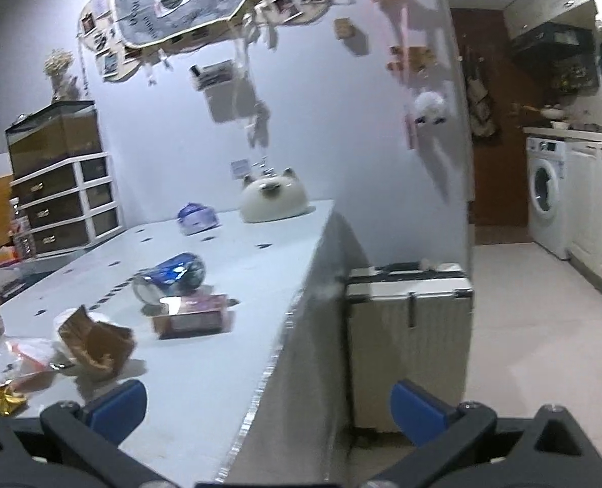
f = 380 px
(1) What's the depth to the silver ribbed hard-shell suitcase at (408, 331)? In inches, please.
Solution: 37.3
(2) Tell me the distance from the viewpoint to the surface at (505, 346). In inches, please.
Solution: 58.1
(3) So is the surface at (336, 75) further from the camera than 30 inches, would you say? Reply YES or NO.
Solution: YES.
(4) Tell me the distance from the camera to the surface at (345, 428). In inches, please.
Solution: 37.9
